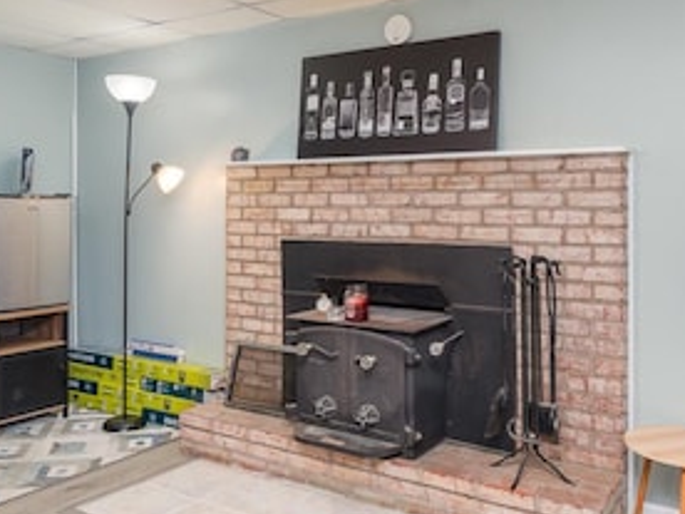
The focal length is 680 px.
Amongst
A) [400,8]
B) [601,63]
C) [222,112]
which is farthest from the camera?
[222,112]

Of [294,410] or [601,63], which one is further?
[294,410]

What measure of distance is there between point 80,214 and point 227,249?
154 centimetres

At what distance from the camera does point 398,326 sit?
3.11 metres

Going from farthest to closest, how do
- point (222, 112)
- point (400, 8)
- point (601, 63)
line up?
point (222, 112)
point (400, 8)
point (601, 63)

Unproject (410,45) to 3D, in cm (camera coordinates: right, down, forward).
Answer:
(35, -108, 340)

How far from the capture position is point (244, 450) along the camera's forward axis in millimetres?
3575

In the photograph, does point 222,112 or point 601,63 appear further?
point 222,112

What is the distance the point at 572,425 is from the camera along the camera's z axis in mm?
3053

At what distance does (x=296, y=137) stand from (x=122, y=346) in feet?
6.25

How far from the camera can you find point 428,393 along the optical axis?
3152 millimetres

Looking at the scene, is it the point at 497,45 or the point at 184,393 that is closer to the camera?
the point at 497,45

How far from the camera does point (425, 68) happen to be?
337 cm

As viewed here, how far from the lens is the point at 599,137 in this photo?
2957mm

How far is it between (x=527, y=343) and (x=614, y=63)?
131cm

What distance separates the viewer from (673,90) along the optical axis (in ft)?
9.10

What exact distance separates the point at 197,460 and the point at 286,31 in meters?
2.44

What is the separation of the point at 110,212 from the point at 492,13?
9.85 feet

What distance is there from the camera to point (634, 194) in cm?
288

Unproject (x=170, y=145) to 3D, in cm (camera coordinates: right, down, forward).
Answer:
(-113, -75, 448)

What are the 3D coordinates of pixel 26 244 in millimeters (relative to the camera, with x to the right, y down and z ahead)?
(-1930, -92, 4254)

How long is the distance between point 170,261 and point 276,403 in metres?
1.29

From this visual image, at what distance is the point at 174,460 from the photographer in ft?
12.3
